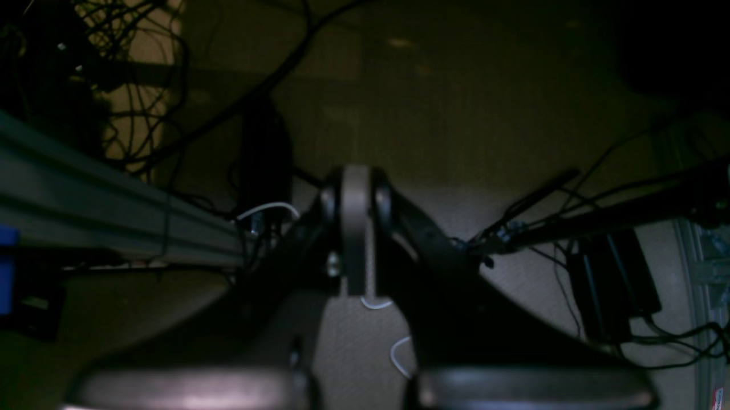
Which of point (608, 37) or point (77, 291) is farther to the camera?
point (608, 37)

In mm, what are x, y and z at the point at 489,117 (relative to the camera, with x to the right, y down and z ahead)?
(272, -194, 685)

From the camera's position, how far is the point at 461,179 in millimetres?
665

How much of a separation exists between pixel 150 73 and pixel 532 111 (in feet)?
2.671

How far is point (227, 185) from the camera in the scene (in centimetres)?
63.9

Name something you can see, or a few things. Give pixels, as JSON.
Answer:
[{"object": "aluminium rail", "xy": [114, 210]}]

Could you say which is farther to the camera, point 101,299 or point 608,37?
point 608,37

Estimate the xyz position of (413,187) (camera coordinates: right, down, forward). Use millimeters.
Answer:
(101, -39, 662)

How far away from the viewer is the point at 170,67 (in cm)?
63.8

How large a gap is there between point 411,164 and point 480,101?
0.214 meters

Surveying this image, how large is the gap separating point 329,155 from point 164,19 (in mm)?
444

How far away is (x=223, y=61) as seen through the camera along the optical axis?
2.128 feet

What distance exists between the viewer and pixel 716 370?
25.69 inches

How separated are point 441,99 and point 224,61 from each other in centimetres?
46.4

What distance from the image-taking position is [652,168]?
0.709 meters

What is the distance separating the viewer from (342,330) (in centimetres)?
58.3

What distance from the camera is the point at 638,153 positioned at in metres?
0.712
